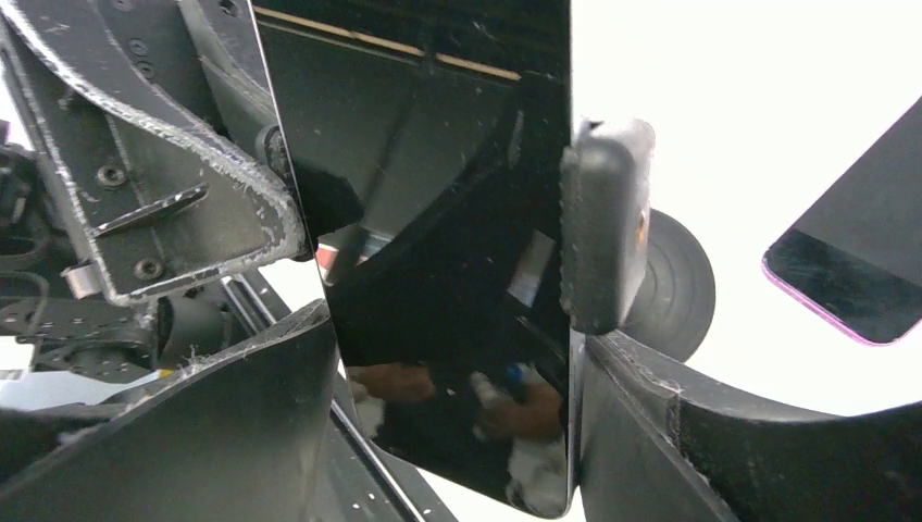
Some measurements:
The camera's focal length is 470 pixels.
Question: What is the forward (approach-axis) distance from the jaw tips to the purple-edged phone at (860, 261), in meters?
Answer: Estimated 0.071 meters.

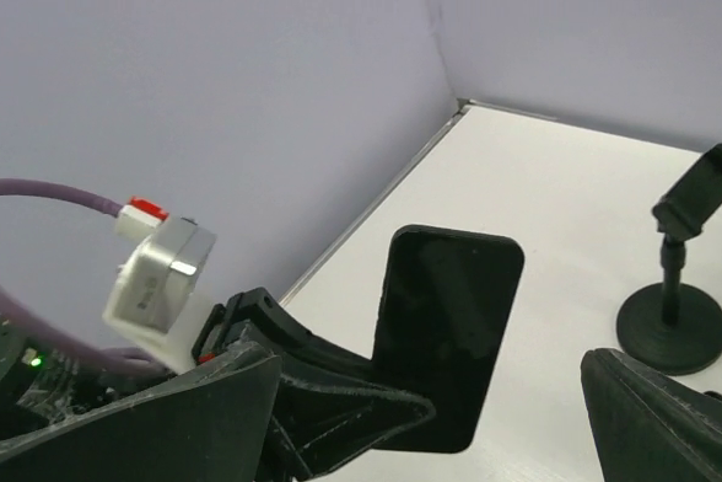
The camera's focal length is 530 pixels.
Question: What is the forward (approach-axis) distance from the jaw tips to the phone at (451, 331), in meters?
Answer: Estimated 0.086 meters.

